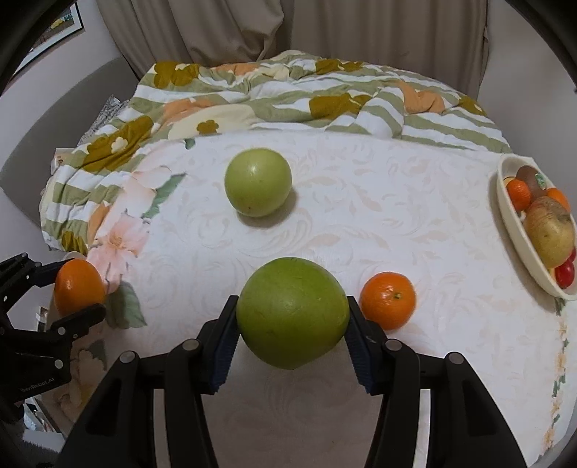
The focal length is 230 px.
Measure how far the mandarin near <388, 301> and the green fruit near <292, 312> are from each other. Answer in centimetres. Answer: 6.4
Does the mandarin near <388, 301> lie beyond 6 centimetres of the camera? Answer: Yes
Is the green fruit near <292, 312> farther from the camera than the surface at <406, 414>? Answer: Yes
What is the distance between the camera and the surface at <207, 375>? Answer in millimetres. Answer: 60
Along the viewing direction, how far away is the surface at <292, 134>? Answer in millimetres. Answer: 248
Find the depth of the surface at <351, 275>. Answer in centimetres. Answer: 15.4
